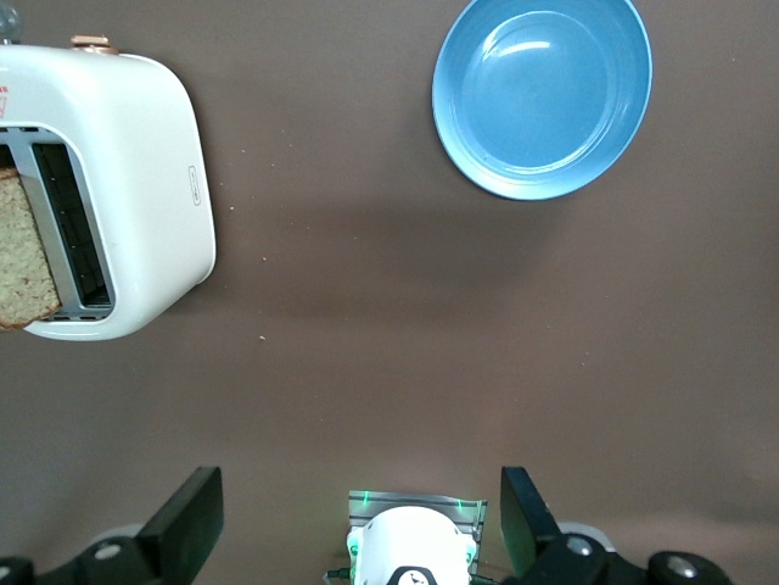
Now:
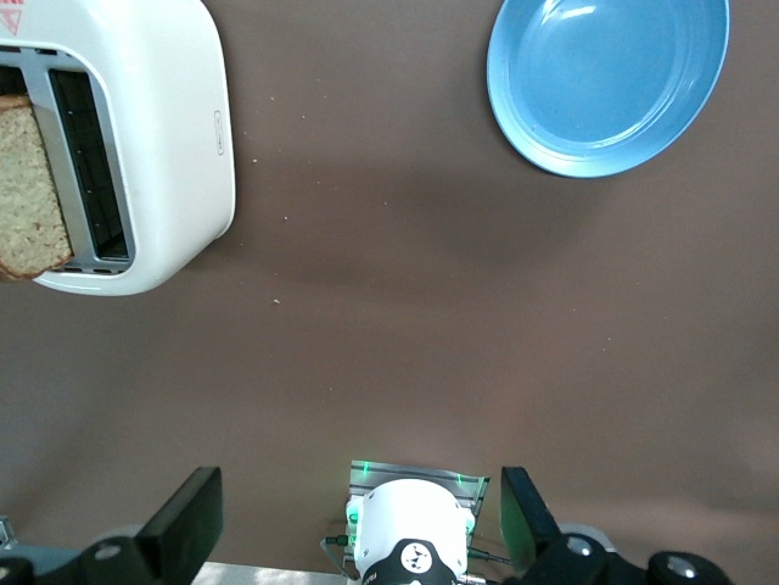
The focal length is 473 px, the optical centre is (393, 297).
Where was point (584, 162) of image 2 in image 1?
[537, 185]
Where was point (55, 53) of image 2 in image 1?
[36, 129]
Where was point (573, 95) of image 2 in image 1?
[519, 125]
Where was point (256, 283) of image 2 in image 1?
[242, 322]
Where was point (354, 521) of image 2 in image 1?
[355, 552]
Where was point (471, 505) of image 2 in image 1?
[472, 530]
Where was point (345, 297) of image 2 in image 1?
[326, 330]
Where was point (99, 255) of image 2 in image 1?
[84, 303]
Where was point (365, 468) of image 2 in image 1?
[365, 498]
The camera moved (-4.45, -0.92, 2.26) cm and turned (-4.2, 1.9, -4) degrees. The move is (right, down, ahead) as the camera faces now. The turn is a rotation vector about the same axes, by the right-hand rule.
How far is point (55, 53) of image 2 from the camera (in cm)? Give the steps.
In image 1: (36, 129)
Lens distortion: small
With the camera's turn undone = (36, 129) rotated by (4.2, -1.9, 4) degrees = (13, 57)
Shift in x = 13 − 55 = -42 px
Pixels from centre = 13 − 393 = -380 px
Depth = (focal length × move right − pixels from centre × move ahead) / shift = (473 × (-4.45) − (-380) × 2.26) / (-42) = (-2104.85 − (-858.8)) / (-42) = -1246.05 / (-42) = 29.7 cm
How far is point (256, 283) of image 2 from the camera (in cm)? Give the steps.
In image 1: (242, 322)
Lens distortion: small
With the camera's turn undone = (242, 322) rotated by (4.2, -1.9, 4) degrees = (224, 276)
Shift in x = 224 − 256 = -32 px
Pixels from centre = 224 − 393 = -169 px
Depth = (focal length × move right − pixels from centre × move ahead) / shift = (473 × (-4.45) − (-169) × 2.26) / (-32) = (-2104.85 − (-381.94)) / (-32) = -1722.91 / (-32) = 53.8 cm
